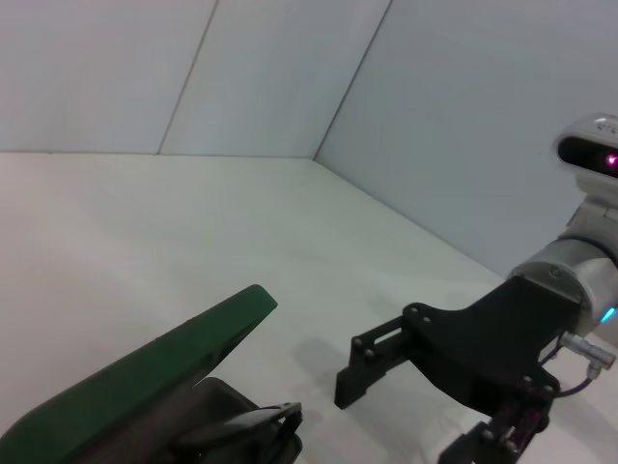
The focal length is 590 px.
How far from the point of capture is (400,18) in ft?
2.92

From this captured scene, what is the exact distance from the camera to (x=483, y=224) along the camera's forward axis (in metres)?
0.87

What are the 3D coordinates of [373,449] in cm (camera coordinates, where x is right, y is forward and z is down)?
(4.3, 36.2, 13.1)

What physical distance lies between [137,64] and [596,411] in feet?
1.80

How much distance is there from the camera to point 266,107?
770 mm

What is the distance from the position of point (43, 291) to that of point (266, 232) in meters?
0.28

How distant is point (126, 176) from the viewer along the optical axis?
0.56 m

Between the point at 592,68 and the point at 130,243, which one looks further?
the point at 592,68

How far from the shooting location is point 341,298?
0.54m

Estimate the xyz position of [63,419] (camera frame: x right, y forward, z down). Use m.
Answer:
(-0.069, 0.170, 0.053)

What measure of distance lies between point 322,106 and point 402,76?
130 mm

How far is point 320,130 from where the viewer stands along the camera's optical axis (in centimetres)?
94.2

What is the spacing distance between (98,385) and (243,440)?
4.65 inches

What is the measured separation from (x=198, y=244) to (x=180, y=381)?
281 millimetres

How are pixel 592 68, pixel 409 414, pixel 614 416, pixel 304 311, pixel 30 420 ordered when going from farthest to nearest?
pixel 592 68 → pixel 614 416 → pixel 304 311 → pixel 409 414 → pixel 30 420

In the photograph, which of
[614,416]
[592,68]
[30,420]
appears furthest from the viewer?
[592,68]

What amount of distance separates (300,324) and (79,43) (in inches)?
11.30

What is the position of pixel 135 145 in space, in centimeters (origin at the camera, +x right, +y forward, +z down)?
(-17.1, 60.4, -9.1)

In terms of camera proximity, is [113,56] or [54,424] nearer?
[54,424]

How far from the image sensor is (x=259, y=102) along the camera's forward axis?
750 mm

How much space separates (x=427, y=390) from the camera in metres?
0.46

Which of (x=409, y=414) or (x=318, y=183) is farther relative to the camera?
(x=318, y=183)

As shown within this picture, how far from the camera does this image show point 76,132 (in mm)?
531
